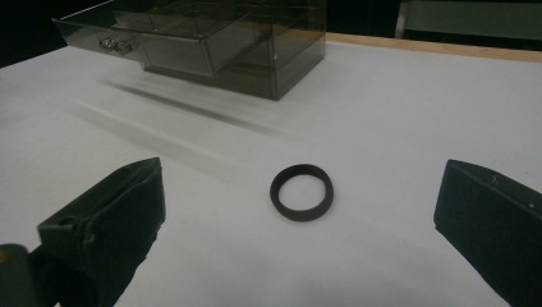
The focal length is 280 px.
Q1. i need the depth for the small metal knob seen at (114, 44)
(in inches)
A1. 10.0 inches.

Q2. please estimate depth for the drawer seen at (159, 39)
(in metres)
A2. 0.221 metres.

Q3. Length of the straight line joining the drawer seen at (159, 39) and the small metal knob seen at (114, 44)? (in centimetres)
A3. 6.5 centimetres.

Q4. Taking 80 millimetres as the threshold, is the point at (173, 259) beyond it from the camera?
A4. Yes.

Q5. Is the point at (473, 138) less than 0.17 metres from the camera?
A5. No.

